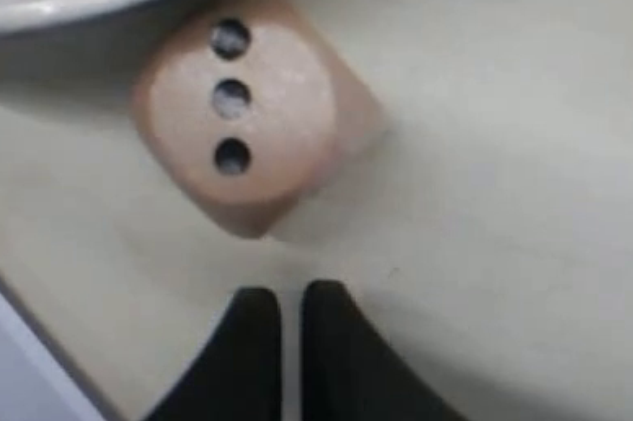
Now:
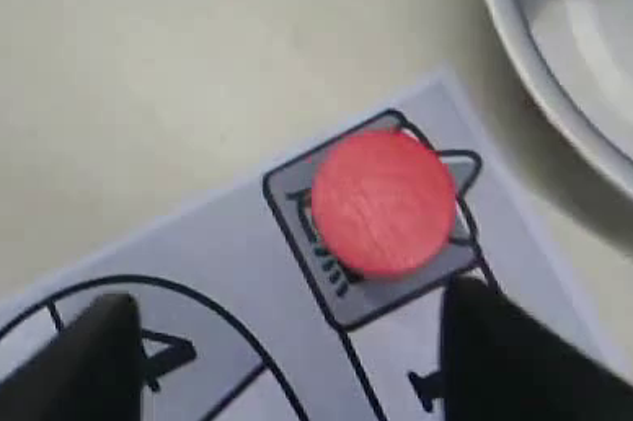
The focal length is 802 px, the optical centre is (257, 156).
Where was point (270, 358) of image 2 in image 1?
out of view
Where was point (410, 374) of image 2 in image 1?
out of view
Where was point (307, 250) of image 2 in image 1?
out of view
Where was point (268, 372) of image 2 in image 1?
out of view
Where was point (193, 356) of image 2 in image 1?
out of view
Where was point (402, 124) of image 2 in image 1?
out of view
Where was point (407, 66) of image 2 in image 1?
out of view
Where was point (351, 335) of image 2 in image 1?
out of view
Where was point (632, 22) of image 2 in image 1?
out of view
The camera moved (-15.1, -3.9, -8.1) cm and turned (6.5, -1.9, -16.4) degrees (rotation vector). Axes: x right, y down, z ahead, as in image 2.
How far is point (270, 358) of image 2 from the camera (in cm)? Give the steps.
In image 1: out of view, so can't triangulate
Depth by eye ≈ 23.9 cm
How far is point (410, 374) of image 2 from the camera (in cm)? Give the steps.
In image 1: out of view, so can't triangulate
Depth by eye ≈ 23.3 cm
